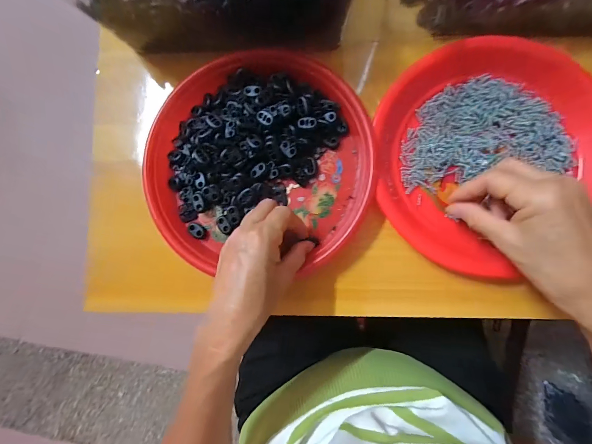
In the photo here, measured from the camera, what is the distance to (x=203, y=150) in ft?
1.039

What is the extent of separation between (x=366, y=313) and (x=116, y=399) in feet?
2.941

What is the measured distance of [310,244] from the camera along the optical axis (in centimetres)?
30.8

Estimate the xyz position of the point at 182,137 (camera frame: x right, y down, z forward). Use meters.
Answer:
(-0.128, -0.095, 0.336)

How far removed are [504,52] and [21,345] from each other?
1336 mm

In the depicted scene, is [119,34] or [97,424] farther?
[97,424]

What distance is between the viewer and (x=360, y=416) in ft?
0.928

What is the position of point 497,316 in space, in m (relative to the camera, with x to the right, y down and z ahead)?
(0.192, 0.090, 0.286)

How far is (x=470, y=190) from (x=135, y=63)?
0.447 m

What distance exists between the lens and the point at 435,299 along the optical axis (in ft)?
1.022

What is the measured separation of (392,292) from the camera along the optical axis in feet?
1.055

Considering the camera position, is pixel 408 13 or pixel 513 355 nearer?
pixel 408 13

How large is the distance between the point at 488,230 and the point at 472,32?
215 mm

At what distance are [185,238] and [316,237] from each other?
0.460ft

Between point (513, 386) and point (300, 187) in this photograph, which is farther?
point (513, 386)

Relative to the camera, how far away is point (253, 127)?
308mm

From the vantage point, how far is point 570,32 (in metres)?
0.311

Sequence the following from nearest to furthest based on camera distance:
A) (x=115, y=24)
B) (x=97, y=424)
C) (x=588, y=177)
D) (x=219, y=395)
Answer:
(x=219, y=395) → (x=588, y=177) → (x=115, y=24) → (x=97, y=424)

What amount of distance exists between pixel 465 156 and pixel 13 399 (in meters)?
1.344

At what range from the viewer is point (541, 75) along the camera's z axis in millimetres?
304

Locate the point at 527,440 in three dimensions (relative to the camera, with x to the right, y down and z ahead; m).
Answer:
(0.526, 0.499, 0.685)

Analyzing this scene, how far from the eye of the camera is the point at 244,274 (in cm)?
24.0

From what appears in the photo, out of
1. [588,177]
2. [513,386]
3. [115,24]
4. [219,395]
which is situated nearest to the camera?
[219,395]
